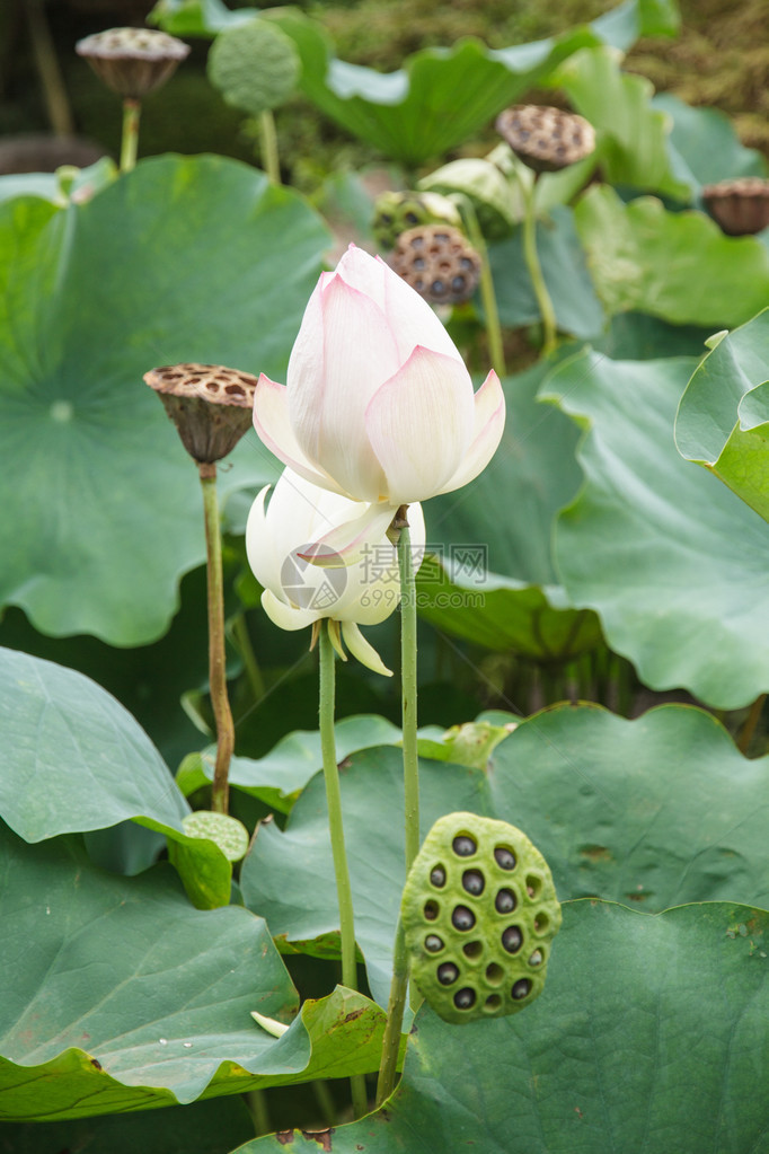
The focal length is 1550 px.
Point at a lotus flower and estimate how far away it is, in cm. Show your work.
Position in the image: (376, 399)
Endpoints: (337, 265), (410, 503)
Apparent size = sqrt((410 - 337)^2 + (503 - 265)^2) = 249 px
Actual size: about 12.3 cm
Distance from the camera = focal length * actual size / apparent size = 1550 * 12.3 / 249 = 76.6 cm
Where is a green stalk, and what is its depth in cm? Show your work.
Position in the image: (337, 836)
Endpoints: (323, 620), (361, 1116)
Apparent size = sqrt((361 - 323)^2 + (1116 - 620)^2) = 497 px
Actual size: about 30.1 cm
Distance from the camera = focal length * actual size / apparent size = 1550 * 30.1 / 497 = 93.9 cm
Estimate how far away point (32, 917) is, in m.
1.014
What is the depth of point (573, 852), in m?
1.085
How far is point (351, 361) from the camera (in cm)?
76.0
